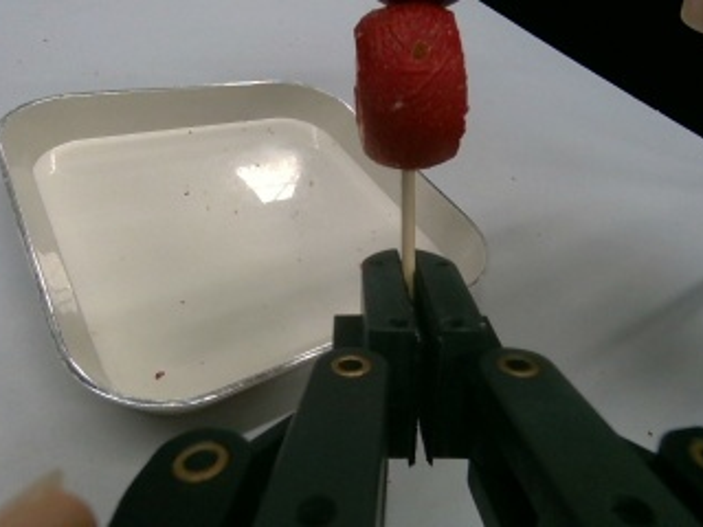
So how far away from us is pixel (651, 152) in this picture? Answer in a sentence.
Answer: I'd say 34.6 centimeters.
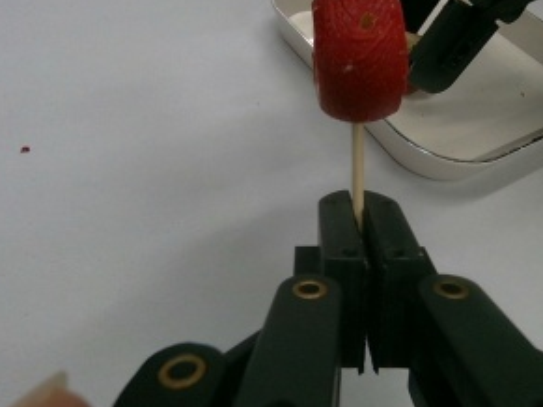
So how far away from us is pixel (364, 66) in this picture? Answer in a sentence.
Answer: I'd say 6.8 centimeters.
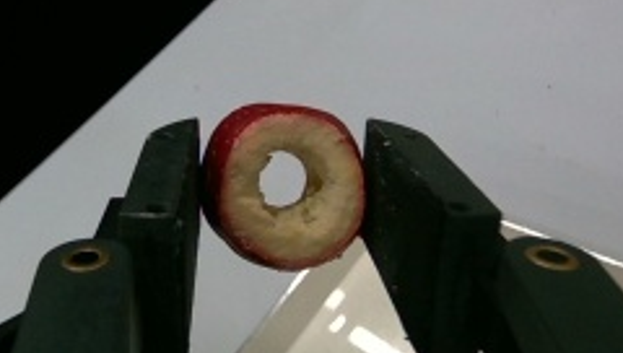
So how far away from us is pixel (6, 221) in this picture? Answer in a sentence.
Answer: I'd say 45.4 centimeters.
